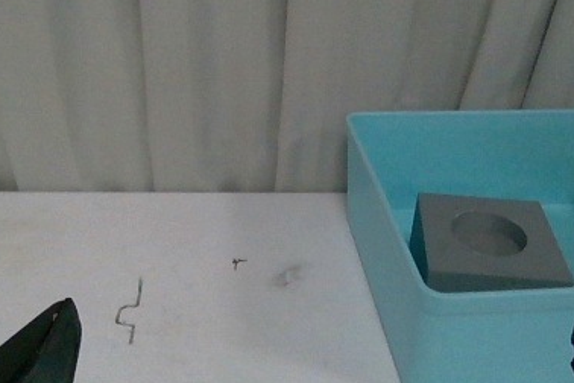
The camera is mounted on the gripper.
How far are the fingers' ends from the box near (463, 345)?
29.4 cm
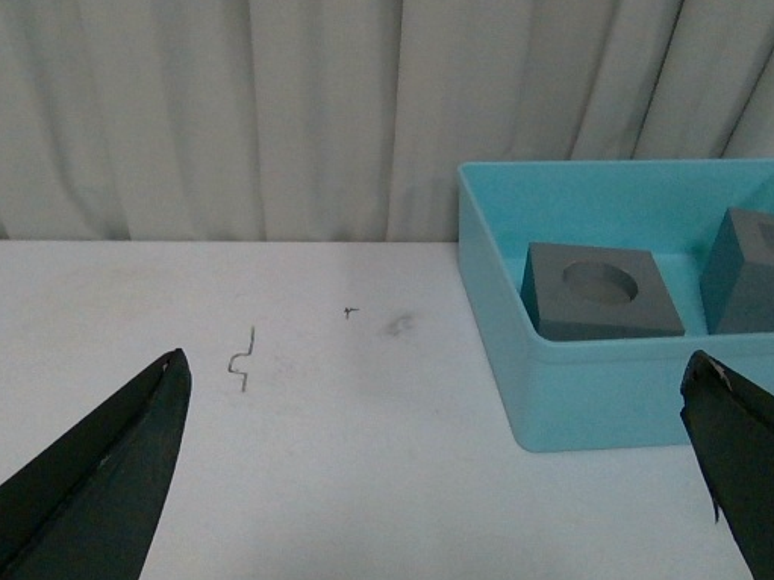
How far are the fingers' ends from the cube near (583, 293)?
35.0 cm
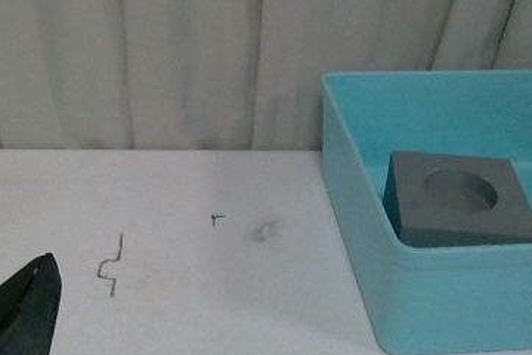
How far are the fingers' ends from the box near (436, 299)?
29.5 cm
